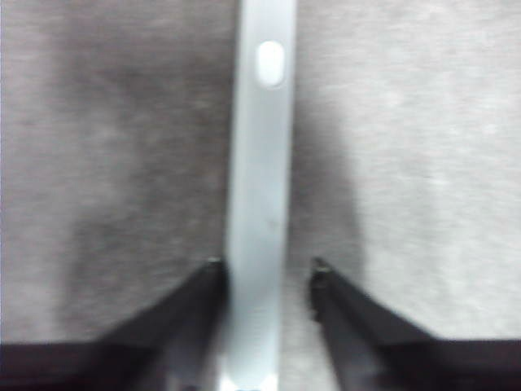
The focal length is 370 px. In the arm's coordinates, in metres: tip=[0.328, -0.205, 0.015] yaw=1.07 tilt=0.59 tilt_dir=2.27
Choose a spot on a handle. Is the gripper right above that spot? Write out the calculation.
Handle: at (260, 204)
Spot straight below the gripper: (266, 270)
Gap right in the image ≈ -0.006 m
Gap up in the image ≈ 0.022 m
Image right, in the arm's axes = (cos(yaw), sin(yaw)) = (cos(1.07), sin(1.07)) = (0.480, 0.877)
Image up, in the arm's axes = (-sin(yaw), cos(yaw)) = (-0.877, 0.480)
Move = gap right × image right + gap up × image up = -0.006 × (0.480, 0.877) + 0.022 × (-0.877, 0.480) = (-0.022, 0.005) m
New position = tip + move = (0.328, -0.205) + (-0.022, 0.005) = (0.306, -0.200) m
Length of the move = √((-0.022)² + 0.005²) = 0.023 m
Lined up (within 0.02 m)? 0.023 ≥ 0.02, so no
